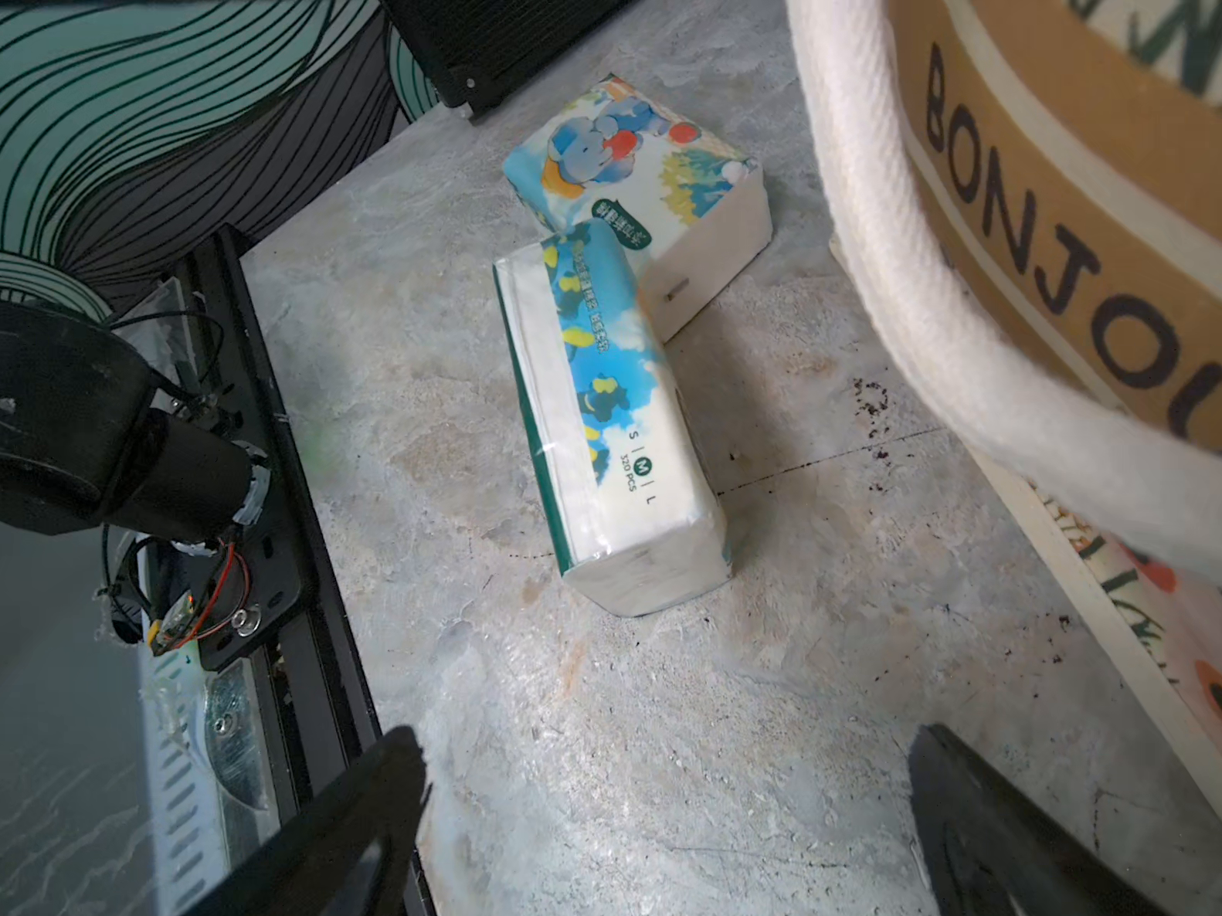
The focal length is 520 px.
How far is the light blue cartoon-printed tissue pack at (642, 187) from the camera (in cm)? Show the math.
Real size ≈ 14.5 cm
Edges: (563, 111), (734, 275)
Size in pixels = √((734 - 563)² + (275 - 111)²) = 237 px
Distance = focal length · real size / size in pixels = 520 · 14.5 / 237 = 31.8 cm
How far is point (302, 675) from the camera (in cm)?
28.3
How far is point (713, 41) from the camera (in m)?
0.407
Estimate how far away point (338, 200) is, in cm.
47.3
